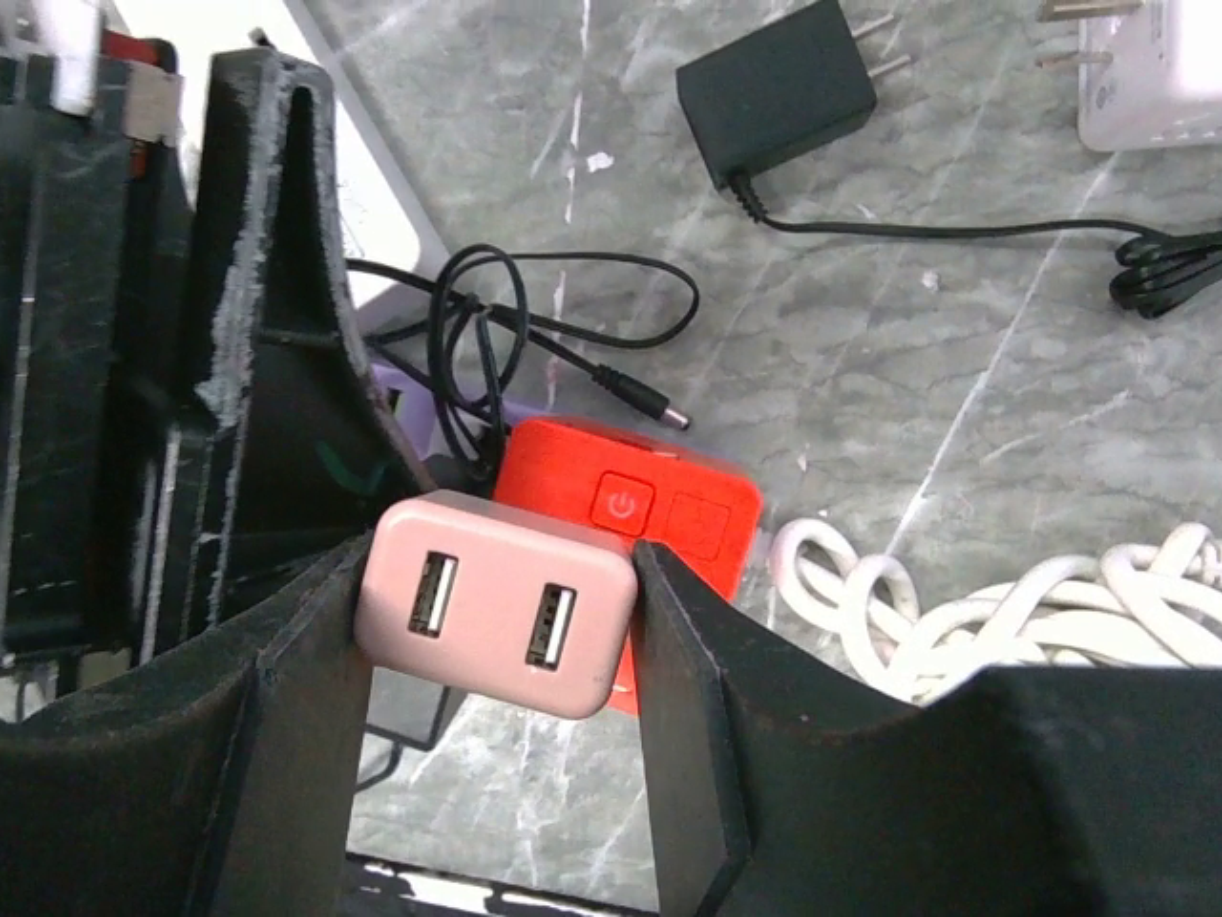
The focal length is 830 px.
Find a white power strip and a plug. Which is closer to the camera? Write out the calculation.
White power strip: pixel (1203, 71), depth ≈ 19.1 cm
Plug: pixel (501, 587), depth ≈ 12.0 cm
Comparison: 12.0 < 19.1
Closer: plug
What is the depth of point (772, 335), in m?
0.266
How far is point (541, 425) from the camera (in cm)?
19.1
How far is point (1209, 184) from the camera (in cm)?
24.1
